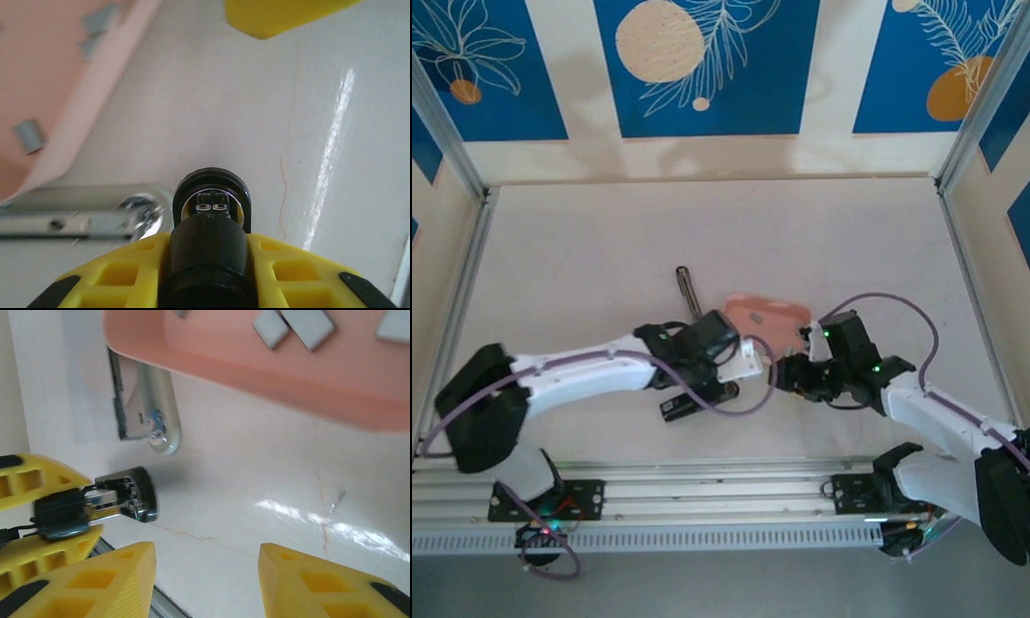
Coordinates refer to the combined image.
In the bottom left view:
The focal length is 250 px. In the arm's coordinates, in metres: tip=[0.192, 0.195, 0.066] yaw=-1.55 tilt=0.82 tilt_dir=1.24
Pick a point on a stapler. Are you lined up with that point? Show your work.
Stapler: pixel (165, 406)
Spot straight below the gripper: (284, 511)
Error right in the image ≈ -0.094 m
Error up in the image ≈ 0.055 m
Image right, in the arm's axes = (cos(yaw), sin(yaw)) = (cos(-1.55), sin(-1.55)) = (0.021, -1.000)
Image up, in the arm's axes = (-sin(yaw), cos(yaw)) = (1.000, 0.021)
Move = error right * image right + error up * image up = -0.094 * (0.021, -1.000) + 0.055 * (1.000, 0.021) = (0.053, 0.095) m
New position = tip + move = (0.192, 0.195) + (0.053, 0.095) = (0.245, 0.290) m
Length of the move = sqrt(0.053^2 + 0.095^2) = 0.109 m
Lined up (within 0.02 m)? 0.109 >= 0.02, so no
